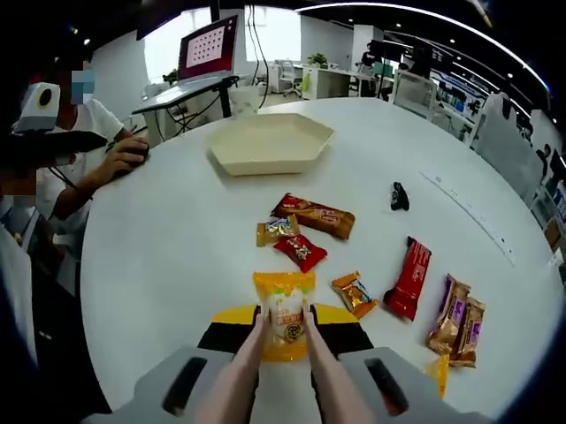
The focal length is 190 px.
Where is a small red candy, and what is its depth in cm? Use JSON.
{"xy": [299, 249], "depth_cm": 16.2}
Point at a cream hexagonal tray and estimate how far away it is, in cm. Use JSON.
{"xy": [274, 143], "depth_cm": 30.8}
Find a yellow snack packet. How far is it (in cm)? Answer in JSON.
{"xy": [284, 291], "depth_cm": 13.5}
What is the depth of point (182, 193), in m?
0.231
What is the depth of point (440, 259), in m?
0.160
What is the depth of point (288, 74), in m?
3.251
